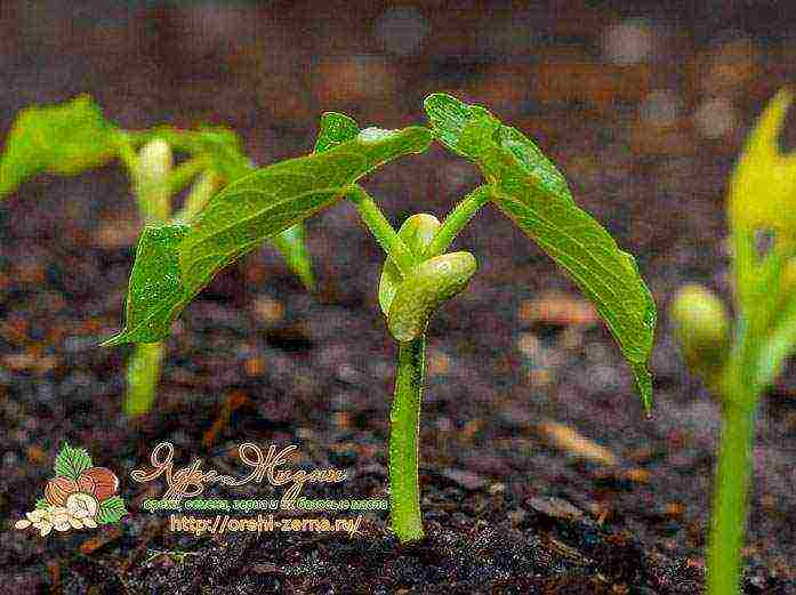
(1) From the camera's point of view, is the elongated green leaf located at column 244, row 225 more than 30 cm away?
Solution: No
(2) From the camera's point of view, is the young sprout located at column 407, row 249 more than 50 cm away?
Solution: No
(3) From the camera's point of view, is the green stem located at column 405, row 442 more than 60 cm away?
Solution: No
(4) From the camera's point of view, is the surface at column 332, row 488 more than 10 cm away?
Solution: Yes
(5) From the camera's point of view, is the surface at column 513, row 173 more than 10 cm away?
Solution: Yes
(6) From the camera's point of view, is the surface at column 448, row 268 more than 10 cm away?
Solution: Yes
